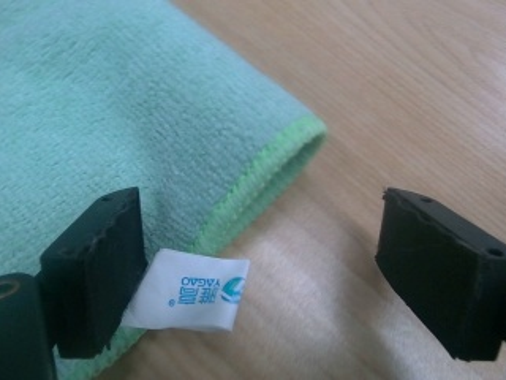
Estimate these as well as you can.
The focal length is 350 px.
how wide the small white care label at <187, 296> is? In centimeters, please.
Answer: 2.3
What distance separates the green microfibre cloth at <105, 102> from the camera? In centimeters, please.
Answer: 9.9
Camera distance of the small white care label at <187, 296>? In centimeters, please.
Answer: 8.0
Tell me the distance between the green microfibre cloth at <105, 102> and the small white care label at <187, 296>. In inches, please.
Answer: 2.3
